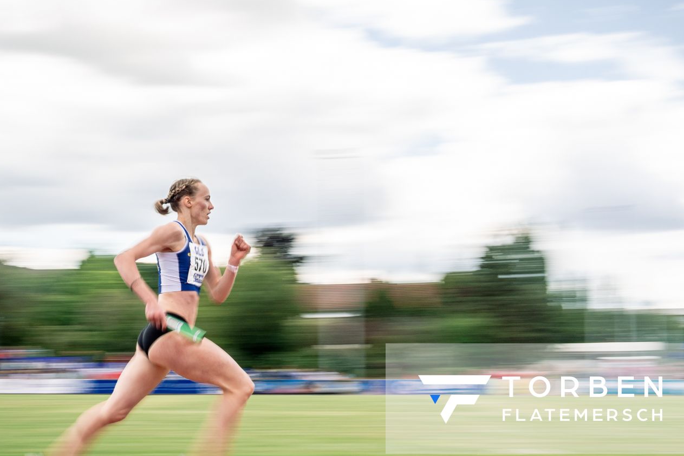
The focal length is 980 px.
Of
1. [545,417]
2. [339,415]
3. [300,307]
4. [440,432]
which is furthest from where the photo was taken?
[300,307]

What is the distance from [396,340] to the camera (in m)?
54.8

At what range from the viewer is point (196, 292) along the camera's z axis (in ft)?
17.9

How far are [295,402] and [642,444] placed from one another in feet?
49.0

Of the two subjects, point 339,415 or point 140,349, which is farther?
point 339,415

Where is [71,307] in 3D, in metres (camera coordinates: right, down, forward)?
(-15.67, 4.62, 57.61)

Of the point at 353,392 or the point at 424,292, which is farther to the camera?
the point at 424,292

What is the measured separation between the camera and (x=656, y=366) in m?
30.0

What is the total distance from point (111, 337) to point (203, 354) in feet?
164

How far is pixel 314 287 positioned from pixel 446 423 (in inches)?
1745

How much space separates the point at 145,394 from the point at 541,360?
23.3 m

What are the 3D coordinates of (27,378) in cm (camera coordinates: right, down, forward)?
(-1357, 650, 4291)

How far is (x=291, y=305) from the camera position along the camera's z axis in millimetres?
53449

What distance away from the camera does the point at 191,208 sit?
5.61 metres

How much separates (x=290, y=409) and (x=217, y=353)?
591 inches

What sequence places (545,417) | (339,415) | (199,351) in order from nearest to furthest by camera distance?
1. (199,351)
2. (545,417)
3. (339,415)

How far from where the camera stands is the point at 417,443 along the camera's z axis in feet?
32.9

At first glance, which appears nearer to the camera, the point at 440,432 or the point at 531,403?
the point at 440,432

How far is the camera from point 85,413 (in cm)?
533

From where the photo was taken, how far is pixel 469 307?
184 feet

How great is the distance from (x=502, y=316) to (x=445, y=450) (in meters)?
46.9

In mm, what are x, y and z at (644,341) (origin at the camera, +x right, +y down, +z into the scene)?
(11696, 4384, 37404)

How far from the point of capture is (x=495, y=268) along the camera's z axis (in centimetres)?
5634
